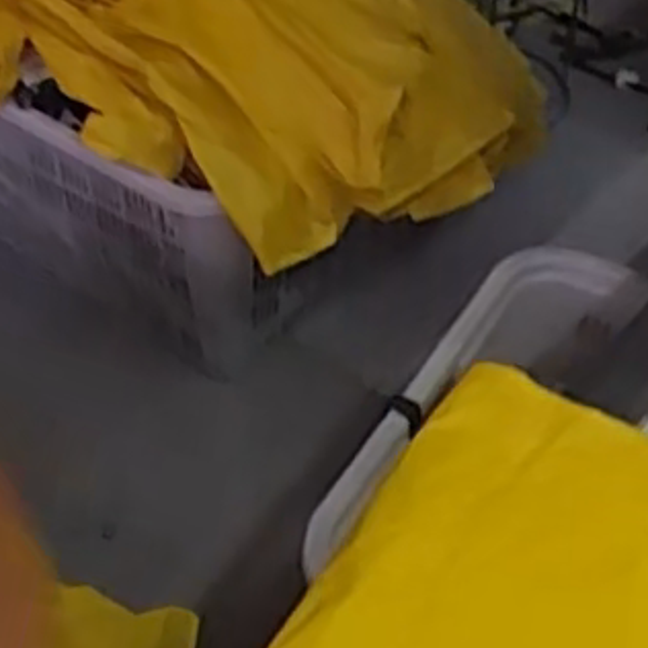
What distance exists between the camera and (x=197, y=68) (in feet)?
5.250

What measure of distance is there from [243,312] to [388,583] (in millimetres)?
1197

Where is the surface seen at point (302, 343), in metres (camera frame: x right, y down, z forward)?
(-0.031, 0.029, 1.813)

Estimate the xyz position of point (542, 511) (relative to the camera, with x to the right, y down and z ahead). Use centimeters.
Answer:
(12.0, 10.3, 66.8)

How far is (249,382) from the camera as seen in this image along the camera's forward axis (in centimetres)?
181.2

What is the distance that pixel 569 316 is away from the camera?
1502 millimetres

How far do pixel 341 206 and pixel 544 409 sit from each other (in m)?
0.896

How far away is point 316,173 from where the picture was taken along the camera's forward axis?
5.157 ft

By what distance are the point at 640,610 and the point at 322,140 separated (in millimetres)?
1043

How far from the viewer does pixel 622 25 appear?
2600 mm

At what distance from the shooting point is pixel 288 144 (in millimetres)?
1572

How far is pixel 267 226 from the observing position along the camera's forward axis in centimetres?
157.2

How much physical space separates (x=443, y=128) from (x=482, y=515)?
0.990 m

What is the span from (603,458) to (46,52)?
45.04 inches

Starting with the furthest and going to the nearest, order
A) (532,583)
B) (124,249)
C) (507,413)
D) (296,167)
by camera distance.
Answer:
(124,249) → (296,167) → (507,413) → (532,583)

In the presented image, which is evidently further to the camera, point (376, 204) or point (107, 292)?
point (107, 292)

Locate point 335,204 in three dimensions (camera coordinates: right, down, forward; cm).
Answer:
(1.5, -15.4, 157.3)

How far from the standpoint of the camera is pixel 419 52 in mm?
1590

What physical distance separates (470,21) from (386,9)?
152mm

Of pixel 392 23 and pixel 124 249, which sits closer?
pixel 392 23

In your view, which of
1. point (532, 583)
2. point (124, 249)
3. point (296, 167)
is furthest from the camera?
point (124, 249)

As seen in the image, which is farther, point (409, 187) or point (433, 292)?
point (433, 292)

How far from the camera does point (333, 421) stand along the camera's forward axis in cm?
198.4
